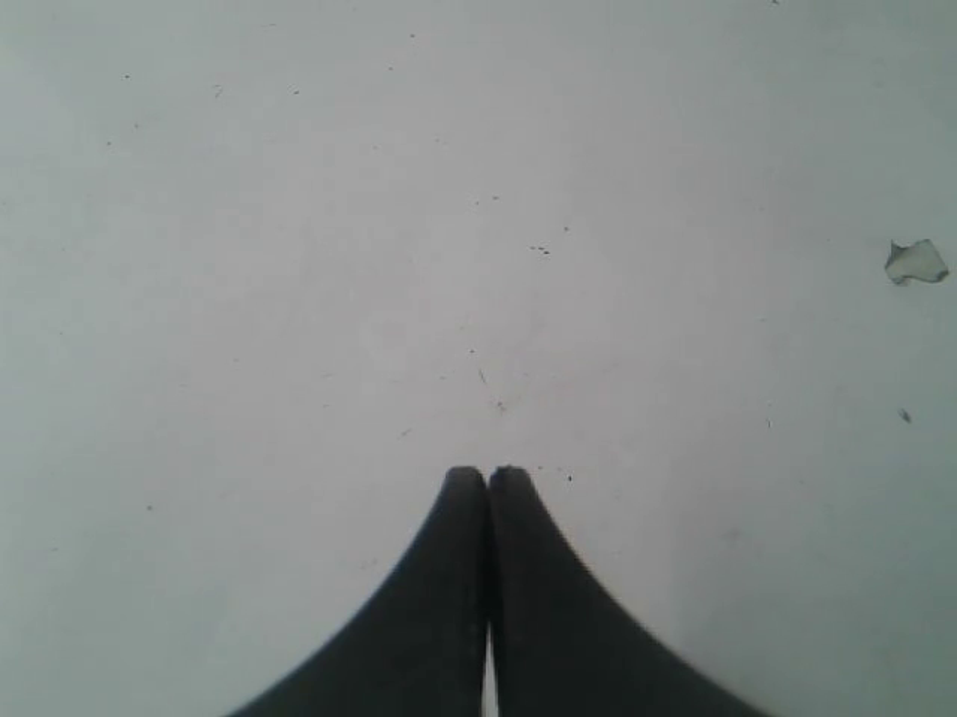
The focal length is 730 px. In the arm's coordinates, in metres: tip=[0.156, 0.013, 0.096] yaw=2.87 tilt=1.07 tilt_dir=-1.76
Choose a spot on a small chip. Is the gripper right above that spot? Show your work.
Small chip: pixel (915, 263)
Going straight down, the gripper lands at: (544, 714)
Error right in the image: about 0.149 m
Error up in the image: about 0.144 m
Image right, in the arm's axes = (cos(yaw), sin(yaw)) = (cos(2.87), sin(2.87)) = (-0.963, 0.268)
Image up, in the arm's axes = (-sin(yaw), cos(yaw)) = (-0.268, -0.963)
Move = error right * image right + error up * image up = 0.149 * (-0.963, 0.268) + 0.144 * (-0.268, -0.963) = (-0.182, -0.099) m
Goal = tip + move = (0.156, 0.013) + (-0.182, -0.099) = (-0.026, -0.086) m
Length of the move = sqrt((-0.182)^2 + (-0.099)^2) = 0.207 m
Lined up (within 0.02 m)? 0.207 >= 0.02, so no
